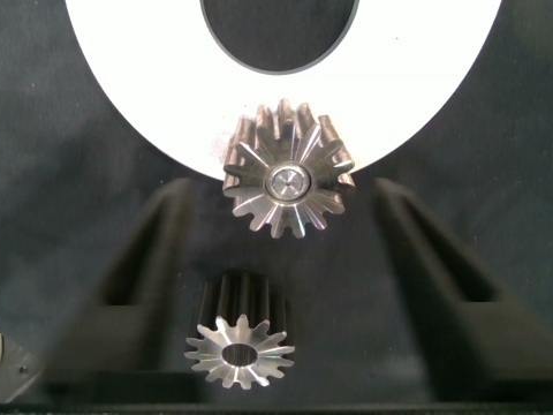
est. distance the larger gear seen at column 287, row 172 to pixel column 75, row 75 (cm):
8.9
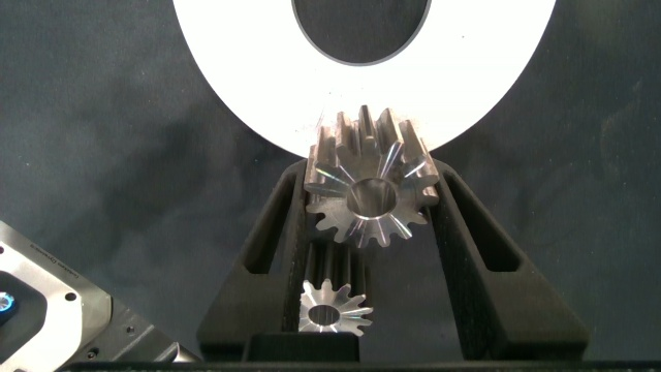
est. distance the smaller gear seen at column 369, row 193 to pixel column 378, row 258 (cm):
9.2
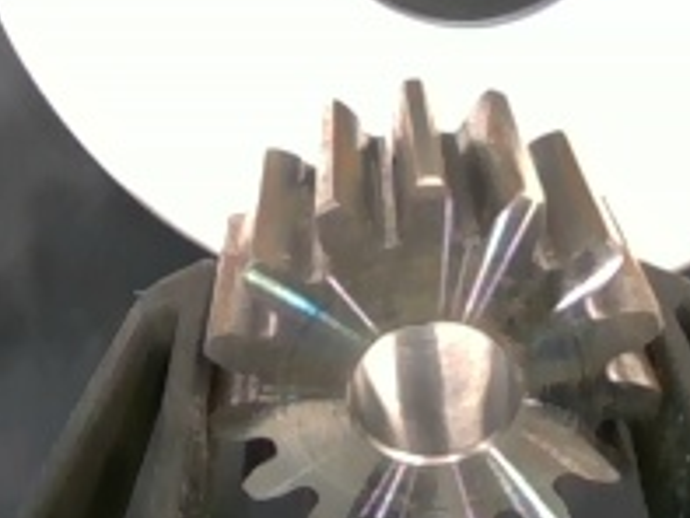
est. distance the smaller gear seen at column 429, row 372 to pixel column 590, row 344 (cm):
1.4
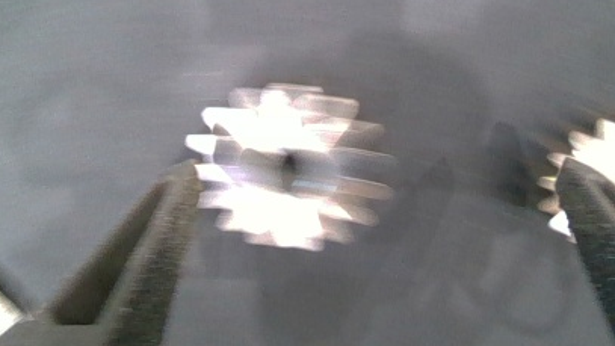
est. distance pixel column 118, row 248 to pixel column 171, row 286 (cm):
1.6
